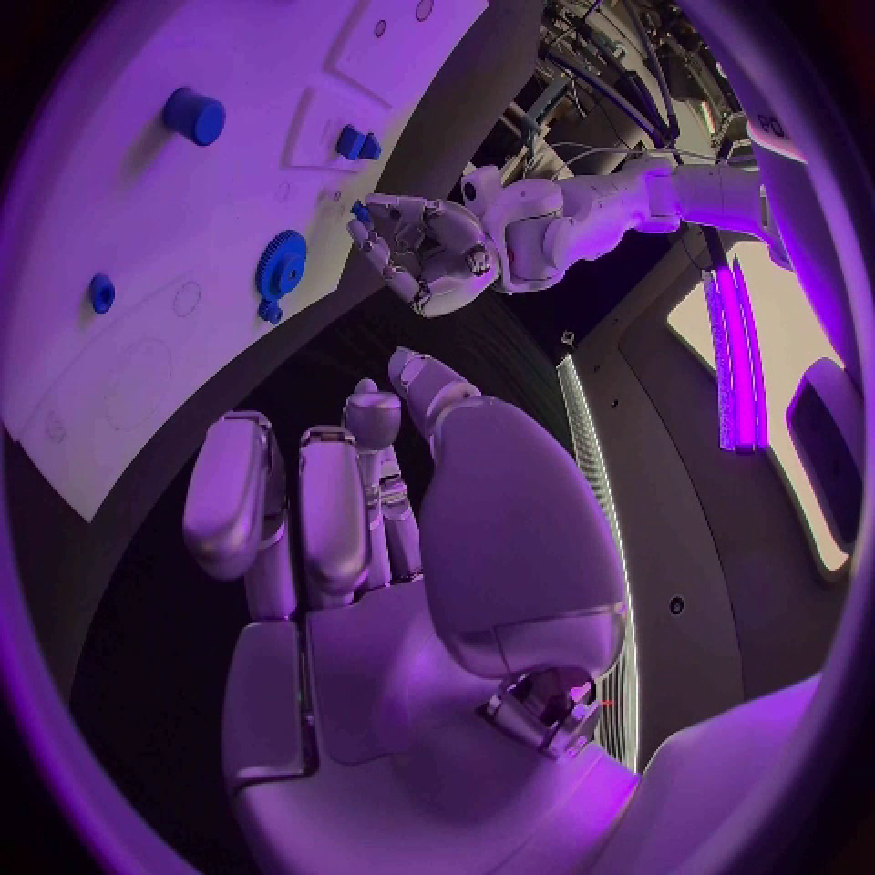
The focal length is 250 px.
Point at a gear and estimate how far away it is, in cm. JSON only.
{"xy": [277, 265], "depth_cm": 17.9}
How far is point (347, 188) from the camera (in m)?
0.208
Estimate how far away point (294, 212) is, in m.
0.166
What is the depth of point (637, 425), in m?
1.526
